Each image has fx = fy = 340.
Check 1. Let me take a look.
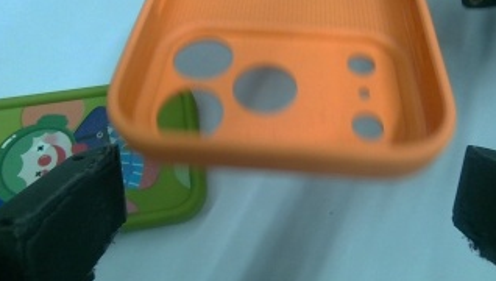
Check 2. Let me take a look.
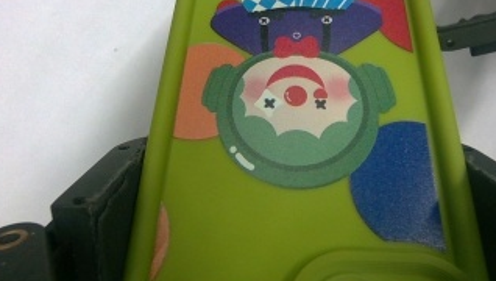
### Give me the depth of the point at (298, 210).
About 0.067 metres.

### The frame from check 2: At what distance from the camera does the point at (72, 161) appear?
About 0.158 metres.

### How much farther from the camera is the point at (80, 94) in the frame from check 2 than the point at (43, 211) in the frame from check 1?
0.109 metres.

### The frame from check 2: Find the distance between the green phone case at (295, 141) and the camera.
About 0.073 metres.

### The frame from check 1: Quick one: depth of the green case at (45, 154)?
About 0.163 metres.

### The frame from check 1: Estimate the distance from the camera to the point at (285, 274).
About 0.155 metres.

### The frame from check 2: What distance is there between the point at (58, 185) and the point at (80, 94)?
About 0.045 metres.

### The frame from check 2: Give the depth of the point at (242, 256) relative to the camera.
About 0.065 metres.

